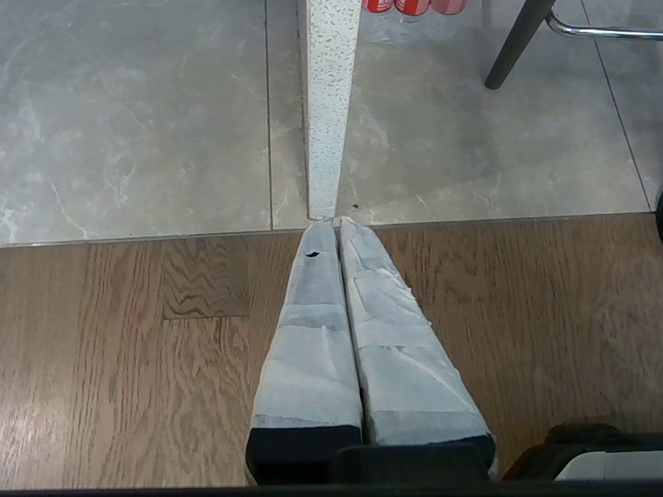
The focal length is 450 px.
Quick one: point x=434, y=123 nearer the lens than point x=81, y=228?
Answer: Nope
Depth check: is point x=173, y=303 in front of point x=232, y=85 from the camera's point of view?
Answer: Yep
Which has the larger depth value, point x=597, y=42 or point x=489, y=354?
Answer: Point x=597, y=42
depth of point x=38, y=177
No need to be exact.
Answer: 72 cm
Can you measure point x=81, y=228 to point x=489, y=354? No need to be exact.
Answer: 66 cm
